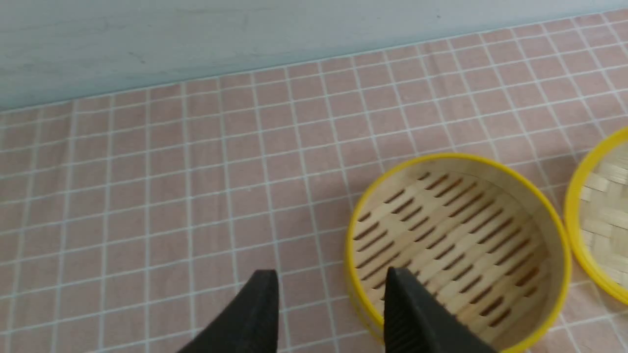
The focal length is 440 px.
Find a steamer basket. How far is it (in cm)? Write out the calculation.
Position in the image: (554, 225)
Endpoints: (346, 239), (570, 262)
Apparent size = √((570 − 346)² + (262 − 239)²) = 225 px
Real size ≈ 22.4 cm
Distance from the camera = focal length × real size / apparent size = 440 × 22.4 / 225 = 43.8 cm
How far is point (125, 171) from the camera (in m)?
0.561
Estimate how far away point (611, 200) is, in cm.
50.9
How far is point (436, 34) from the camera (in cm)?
65.9
